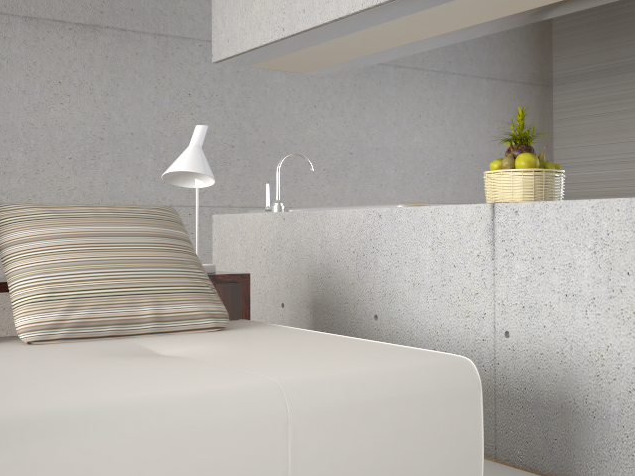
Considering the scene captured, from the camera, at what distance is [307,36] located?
477 cm

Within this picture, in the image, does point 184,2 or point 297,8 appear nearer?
point 297,8

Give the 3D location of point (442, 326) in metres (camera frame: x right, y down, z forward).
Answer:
(0.53, 0.37, 3.73)

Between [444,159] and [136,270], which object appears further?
[444,159]

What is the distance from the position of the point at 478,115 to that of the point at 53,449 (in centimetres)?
656

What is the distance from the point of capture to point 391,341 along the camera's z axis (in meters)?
4.03

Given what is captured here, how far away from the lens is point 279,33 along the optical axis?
486 cm

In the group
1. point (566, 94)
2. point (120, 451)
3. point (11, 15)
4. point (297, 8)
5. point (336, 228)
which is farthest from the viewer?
point (566, 94)

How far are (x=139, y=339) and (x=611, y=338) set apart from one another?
1.66 meters

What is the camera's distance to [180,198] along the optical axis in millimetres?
6419

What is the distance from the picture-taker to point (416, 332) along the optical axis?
153 inches

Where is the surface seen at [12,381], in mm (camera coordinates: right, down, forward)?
(-787, 370, 2342)

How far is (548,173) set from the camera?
374 centimetres

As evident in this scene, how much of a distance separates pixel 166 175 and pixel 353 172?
3.30 meters

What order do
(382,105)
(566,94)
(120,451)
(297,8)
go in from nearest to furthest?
(120,451)
(297,8)
(382,105)
(566,94)

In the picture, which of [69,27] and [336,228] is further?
[69,27]

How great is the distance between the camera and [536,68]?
27.5 ft

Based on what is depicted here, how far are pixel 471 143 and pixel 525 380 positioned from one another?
15.9 ft

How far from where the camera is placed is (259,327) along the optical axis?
141 inches

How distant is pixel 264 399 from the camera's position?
7.37 ft

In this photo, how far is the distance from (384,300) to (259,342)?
1.11 m

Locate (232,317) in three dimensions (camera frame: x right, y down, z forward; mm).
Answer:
(-386, 362, 4075)

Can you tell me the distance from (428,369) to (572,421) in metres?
0.87
